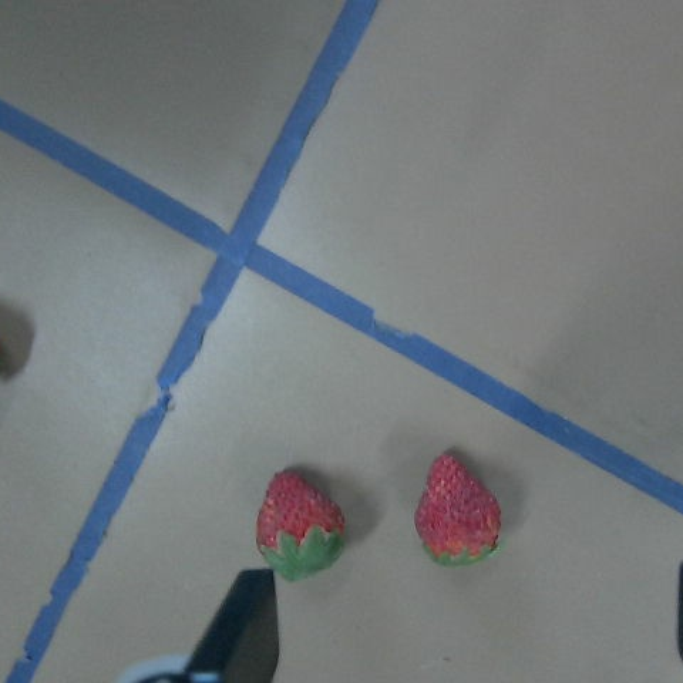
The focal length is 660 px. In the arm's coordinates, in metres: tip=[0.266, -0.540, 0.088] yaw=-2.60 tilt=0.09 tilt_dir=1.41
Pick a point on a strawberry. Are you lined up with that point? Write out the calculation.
Strawberry: at (299, 522)
Spot straight below the gripper: (471, 462)
Gap right in the picture ≈ -0.059 m
Gap up in the picture ≈ -0.015 m
Picture right, in the arm's axes = (cos(yaw), sin(yaw)) = (cos(-2.60), sin(-2.60)) = (-0.857, -0.516)
Picture up, in the arm's axes = (-sin(yaw), cos(yaw)) = (0.516, -0.857)
Move = gap right * picture right + gap up * picture up = -0.059 * (-0.857, -0.516) + (-0.015) * (0.516, -0.857) = (0.043, 0.043) m
Goal = tip + move = (0.266, -0.540) + (0.043, 0.043) = (0.309, -0.497) m
Length of the move = sqrt(0.043^2 + 0.043^2) = 0.061 m
Lined up (within 0.02 m)? 0.061 >= 0.02, so no
